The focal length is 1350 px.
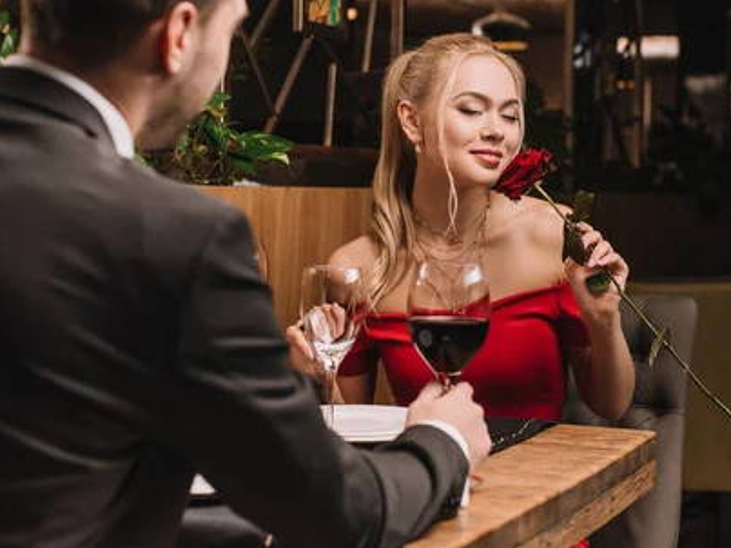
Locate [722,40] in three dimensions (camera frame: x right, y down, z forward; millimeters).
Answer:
(2310, -1506, 8637)

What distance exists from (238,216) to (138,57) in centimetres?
19

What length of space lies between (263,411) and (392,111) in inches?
65.4

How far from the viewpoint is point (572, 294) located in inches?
102

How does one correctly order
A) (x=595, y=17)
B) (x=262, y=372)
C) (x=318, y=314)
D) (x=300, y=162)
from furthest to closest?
(x=595, y=17), (x=300, y=162), (x=318, y=314), (x=262, y=372)

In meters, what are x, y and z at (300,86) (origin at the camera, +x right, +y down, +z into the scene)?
(-0.19, -0.54, 3.89)

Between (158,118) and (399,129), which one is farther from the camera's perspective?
(399,129)

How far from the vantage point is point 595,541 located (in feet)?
8.52

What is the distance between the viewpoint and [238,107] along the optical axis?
12.2ft

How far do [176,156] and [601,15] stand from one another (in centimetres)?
470

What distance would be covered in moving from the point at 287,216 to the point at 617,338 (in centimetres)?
96

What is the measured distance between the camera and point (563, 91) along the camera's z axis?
6.61m

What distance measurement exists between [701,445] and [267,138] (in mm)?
1932

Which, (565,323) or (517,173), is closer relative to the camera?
(517,173)

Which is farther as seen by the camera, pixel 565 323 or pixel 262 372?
pixel 565 323

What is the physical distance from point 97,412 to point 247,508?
17cm

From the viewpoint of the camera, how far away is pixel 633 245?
229 inches

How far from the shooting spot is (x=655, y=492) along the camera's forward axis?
2634 mm

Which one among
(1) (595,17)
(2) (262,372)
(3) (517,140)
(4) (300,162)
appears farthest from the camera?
(1) (595,17)

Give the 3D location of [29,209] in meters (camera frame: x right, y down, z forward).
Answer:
(-0.27, -0.05, 1.09)

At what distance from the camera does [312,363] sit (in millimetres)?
1989

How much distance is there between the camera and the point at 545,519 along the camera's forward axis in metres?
1.59

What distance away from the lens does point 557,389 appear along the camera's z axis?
257cm
